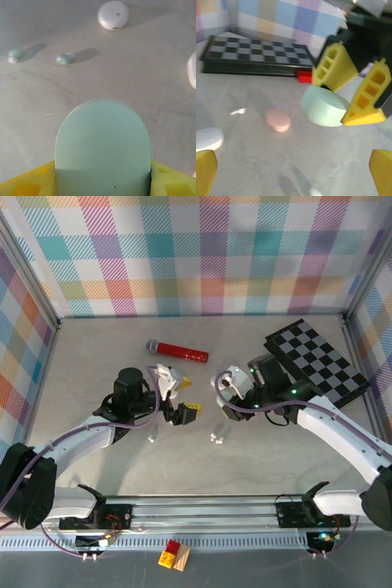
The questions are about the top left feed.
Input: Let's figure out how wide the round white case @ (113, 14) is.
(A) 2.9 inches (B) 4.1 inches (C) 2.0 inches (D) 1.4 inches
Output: C
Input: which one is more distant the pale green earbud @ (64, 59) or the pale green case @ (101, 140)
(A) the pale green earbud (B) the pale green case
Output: A
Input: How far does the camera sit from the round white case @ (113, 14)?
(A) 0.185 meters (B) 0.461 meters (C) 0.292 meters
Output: C
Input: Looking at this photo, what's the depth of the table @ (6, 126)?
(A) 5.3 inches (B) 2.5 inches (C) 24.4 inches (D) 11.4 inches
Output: D
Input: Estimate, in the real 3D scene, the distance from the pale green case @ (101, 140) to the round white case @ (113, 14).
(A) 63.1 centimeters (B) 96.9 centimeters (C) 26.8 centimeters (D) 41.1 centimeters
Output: C
